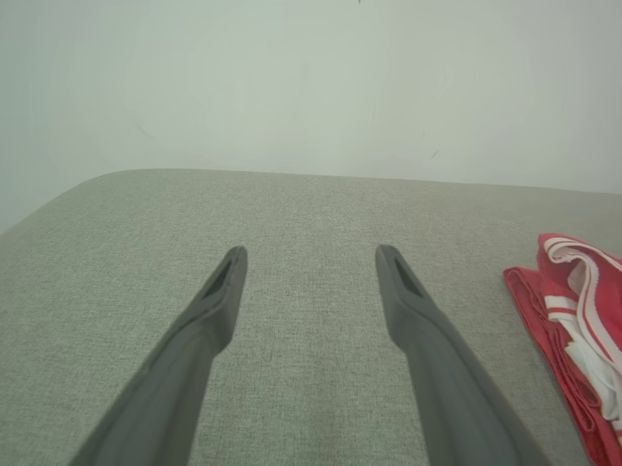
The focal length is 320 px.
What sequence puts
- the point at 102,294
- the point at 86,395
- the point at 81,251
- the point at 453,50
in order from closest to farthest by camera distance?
the point at 86,395, the point at 102,294, the point at 81,251, the point at 453,50

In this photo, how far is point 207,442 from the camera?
0.159 m

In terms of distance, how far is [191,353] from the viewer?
0.068 m

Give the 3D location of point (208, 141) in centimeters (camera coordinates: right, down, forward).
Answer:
(-20.0, -18.0, 62.0)

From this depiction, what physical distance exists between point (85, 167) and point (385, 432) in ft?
2.389

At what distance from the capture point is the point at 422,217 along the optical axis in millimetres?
356

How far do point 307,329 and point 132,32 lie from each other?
0.592m

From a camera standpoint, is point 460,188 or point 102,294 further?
point 460,188

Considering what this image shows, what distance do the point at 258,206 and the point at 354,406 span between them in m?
0.241

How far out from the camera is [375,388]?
18.7 centimetres

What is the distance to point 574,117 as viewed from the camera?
1.987 ft

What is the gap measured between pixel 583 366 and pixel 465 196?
0.927 feet

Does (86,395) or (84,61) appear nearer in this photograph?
(86,395)

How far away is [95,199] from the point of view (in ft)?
1.266

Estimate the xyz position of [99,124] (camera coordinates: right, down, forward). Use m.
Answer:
(-0.405, -0.209, 0.594)

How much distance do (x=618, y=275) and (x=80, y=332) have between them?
1.226 feet

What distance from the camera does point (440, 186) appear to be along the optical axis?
0.462 meters

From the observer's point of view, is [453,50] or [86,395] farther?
[453,50]

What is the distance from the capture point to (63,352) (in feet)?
0.643

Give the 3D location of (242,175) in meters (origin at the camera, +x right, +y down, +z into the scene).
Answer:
(-0.099, -0.084, 0.457)

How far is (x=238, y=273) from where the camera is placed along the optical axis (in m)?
0.094

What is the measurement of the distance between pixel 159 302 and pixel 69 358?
0.210ft

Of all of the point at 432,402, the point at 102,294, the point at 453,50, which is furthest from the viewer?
the point at 453,50
